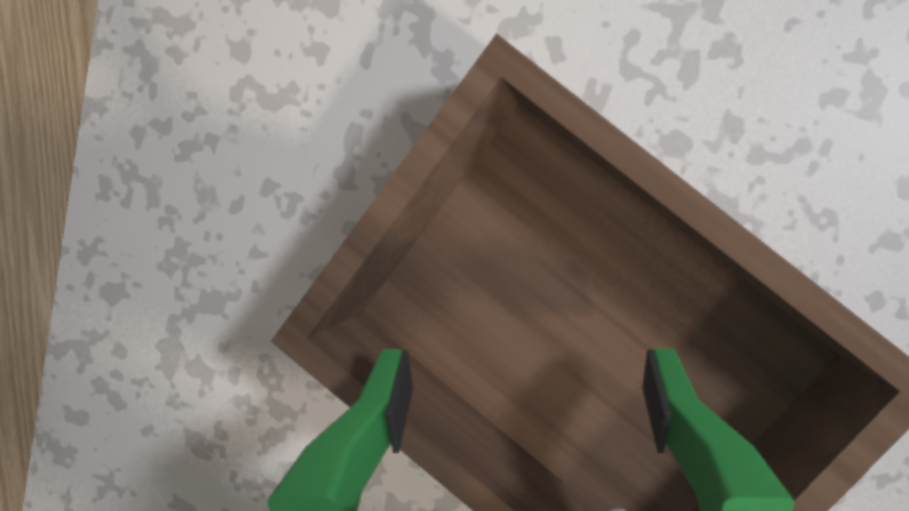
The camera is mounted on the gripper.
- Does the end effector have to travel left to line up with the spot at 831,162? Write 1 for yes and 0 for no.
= 0
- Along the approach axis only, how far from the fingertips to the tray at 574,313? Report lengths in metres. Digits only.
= 0.033
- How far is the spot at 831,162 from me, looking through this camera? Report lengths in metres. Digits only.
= 0.185
